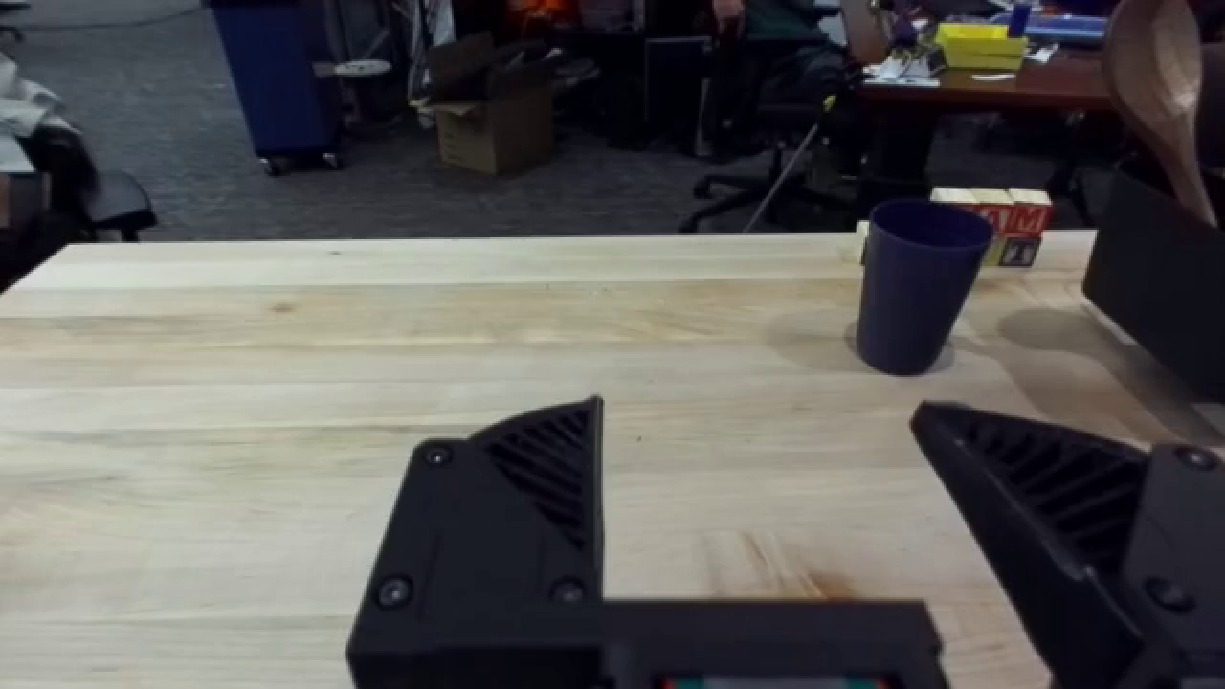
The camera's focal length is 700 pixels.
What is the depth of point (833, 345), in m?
0.481
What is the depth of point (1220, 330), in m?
0.394
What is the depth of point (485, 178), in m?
2.753
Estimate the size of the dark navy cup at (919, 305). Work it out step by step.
Real size ≈ 12.1 cm
Edges: (909, 374), (935, 204)
Size in pixels = √((935 - 909)² + (374 - 204)²) = 172 px
